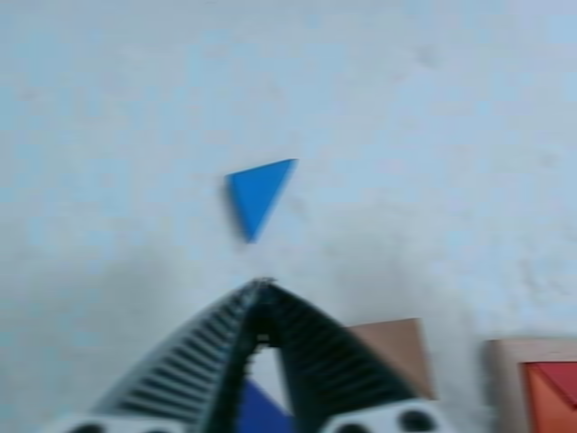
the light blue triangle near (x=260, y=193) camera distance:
7.2 inches
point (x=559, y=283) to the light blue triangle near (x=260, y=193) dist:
6.1 inches
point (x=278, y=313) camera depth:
4.3 inches
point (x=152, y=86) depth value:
8.0 inches
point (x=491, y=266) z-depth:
7.8 inches
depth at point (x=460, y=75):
9.3 inches
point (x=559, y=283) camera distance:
7.9 inches
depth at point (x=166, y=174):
7.4 inches
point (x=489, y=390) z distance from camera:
7.0 inches
